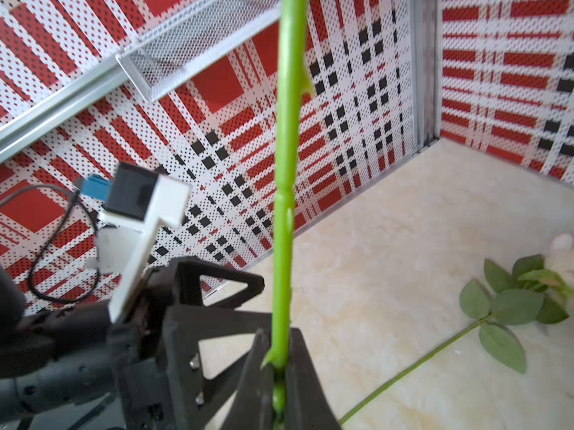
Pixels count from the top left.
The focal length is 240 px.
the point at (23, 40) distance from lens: 0.275 m.
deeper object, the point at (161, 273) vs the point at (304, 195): The point at (304, 195).
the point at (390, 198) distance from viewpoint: 0.540 m.
